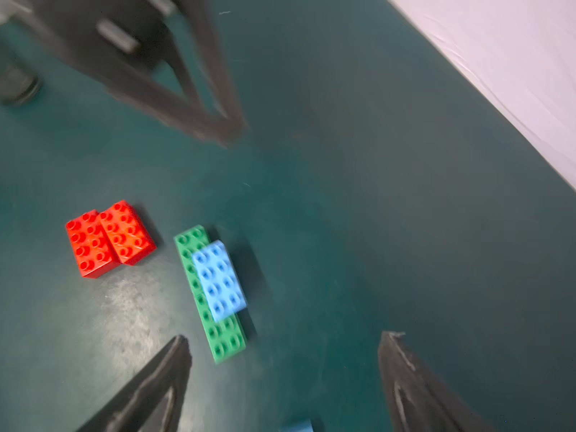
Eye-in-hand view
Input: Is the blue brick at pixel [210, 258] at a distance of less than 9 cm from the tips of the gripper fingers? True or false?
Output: False.
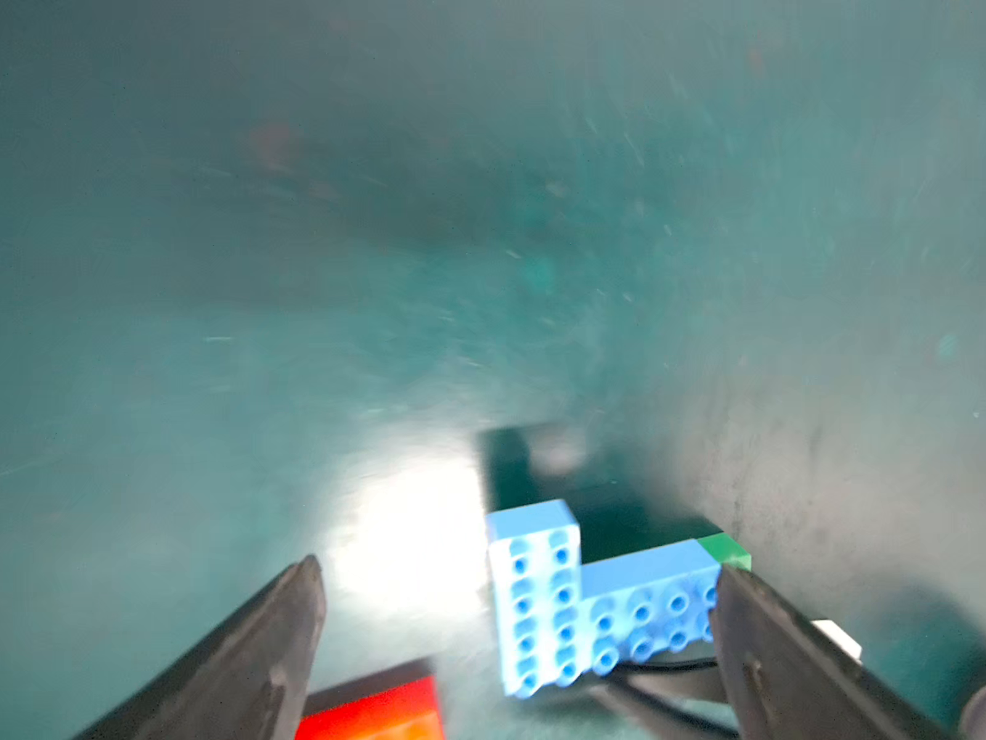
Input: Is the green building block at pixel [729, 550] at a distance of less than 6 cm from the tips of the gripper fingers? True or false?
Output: False.
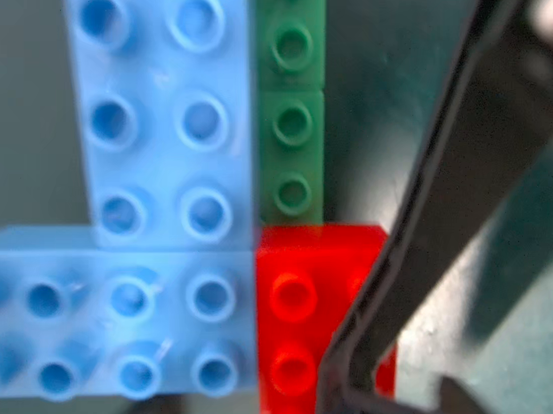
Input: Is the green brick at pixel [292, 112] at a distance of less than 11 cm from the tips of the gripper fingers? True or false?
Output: True.
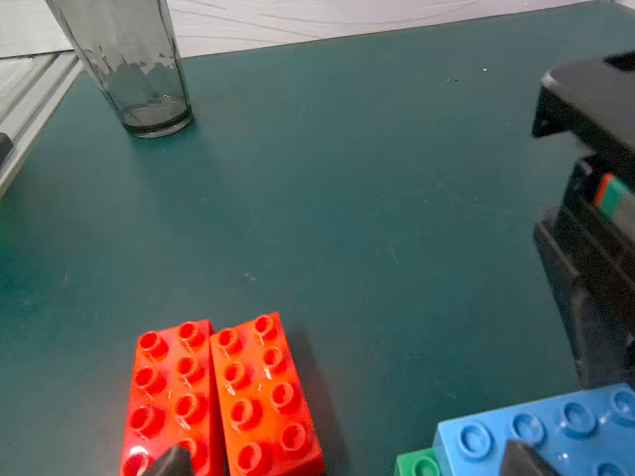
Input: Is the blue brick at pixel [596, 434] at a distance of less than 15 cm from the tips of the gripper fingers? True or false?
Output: True.
